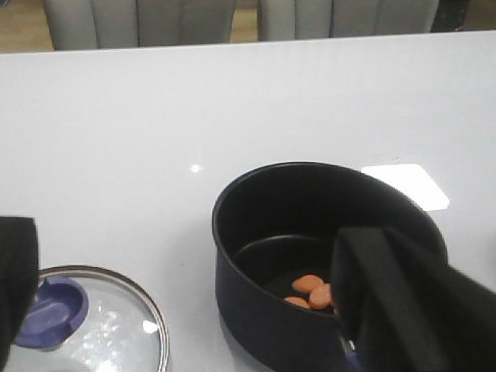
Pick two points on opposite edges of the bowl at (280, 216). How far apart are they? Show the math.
Physical size ≈ 17.2 cm
Edges: (243, 348), (369, 177)
Apparent size = √((369 − 243)² + (348 − 177)²) = 212 px
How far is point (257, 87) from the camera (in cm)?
76.4
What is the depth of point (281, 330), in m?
0.33
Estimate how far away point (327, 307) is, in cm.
41.0
